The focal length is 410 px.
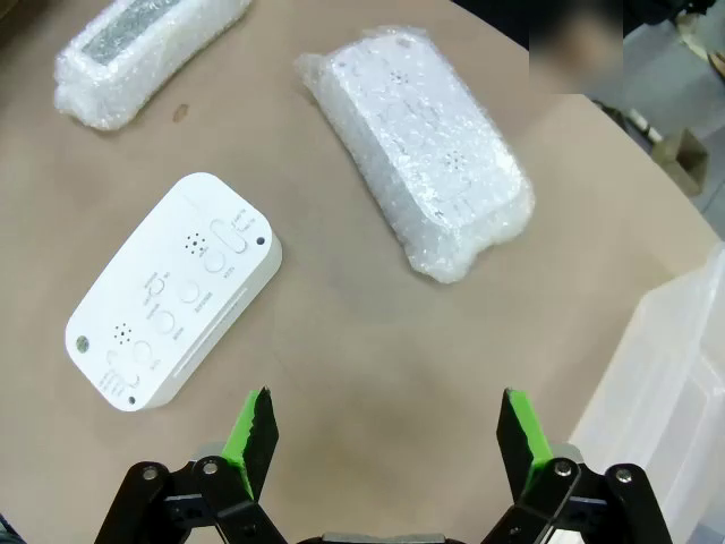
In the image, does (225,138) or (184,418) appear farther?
(225,138)

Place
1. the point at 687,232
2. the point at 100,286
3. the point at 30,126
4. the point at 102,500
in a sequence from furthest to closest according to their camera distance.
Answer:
1. the point at 687,232
2. the point at 30,126
3. the point at 102,500
4. the point at 100,286

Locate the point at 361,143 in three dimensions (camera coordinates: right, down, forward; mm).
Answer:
(-1, -83, 239)

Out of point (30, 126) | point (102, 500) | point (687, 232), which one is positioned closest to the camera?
point (102, 500)

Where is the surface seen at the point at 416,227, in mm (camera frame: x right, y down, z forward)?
(30, -31, 231)

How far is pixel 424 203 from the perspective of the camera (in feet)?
0.718

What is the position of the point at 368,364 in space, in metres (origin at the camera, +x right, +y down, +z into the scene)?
(0.004, 0.051, 0.253)

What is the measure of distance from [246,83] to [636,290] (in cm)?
34.7

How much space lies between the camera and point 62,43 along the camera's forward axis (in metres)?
0.270

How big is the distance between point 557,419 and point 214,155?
1.000 feet

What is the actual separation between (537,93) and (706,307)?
223 millimetres

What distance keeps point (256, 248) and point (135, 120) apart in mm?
167

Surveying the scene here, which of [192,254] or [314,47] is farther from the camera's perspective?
[314,47]

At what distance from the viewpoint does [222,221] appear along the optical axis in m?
0.210

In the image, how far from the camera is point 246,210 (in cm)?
21.2

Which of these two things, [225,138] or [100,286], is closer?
[100,286]

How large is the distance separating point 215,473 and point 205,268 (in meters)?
0.138

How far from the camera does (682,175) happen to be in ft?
3.872

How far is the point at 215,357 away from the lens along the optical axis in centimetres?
24.5

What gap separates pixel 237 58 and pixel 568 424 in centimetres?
37.2

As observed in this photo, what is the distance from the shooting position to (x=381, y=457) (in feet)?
0.801

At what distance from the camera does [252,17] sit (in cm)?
28.9

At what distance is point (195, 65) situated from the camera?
27.6 centimetres
